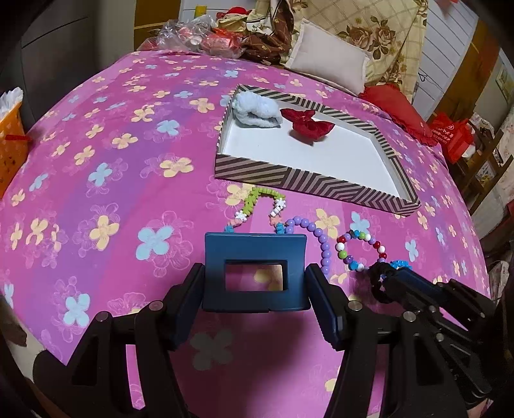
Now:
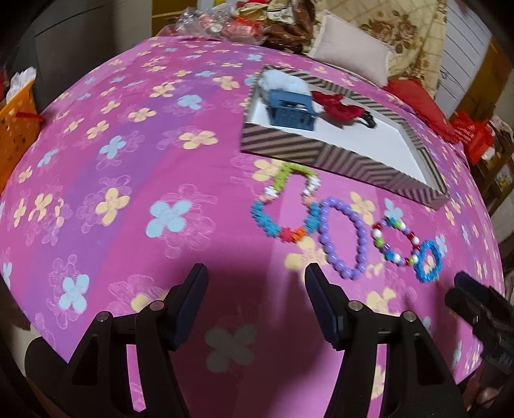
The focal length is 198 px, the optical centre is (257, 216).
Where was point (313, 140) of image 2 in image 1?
[279, 166]
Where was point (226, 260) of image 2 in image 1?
hidden
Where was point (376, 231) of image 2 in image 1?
[339, 245]
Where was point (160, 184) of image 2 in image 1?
[145, 211]
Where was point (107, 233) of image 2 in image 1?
[102, 257]
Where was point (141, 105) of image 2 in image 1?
[123, 130]
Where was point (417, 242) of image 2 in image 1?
[383, 250]
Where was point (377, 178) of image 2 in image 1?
[342, 194]
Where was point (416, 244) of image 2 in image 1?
[382, 253]
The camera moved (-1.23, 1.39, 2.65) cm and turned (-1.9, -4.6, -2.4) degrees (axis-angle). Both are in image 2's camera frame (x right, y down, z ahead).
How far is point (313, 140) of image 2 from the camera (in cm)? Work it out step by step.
Same point in image 1: (279, 166)
Lens distortion: too large to triangulate
Depth ≈ 17.5 cm
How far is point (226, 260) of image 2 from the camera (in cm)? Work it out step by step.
Same point in image 1: hidden, so can't triangulate
Depth ≈ 14.4 cm
